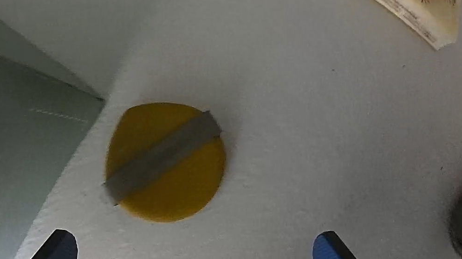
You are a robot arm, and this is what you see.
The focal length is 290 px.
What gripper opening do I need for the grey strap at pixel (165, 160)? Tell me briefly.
Somewhere near 13 mm.
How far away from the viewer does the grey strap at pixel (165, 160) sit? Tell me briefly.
Somewhere near 126 mm.
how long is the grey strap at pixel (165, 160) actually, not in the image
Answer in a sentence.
It's about 59 mm long.
